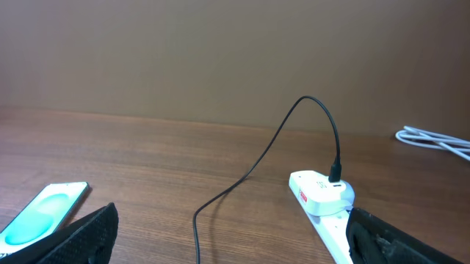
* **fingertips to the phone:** 36.2 centimetres.
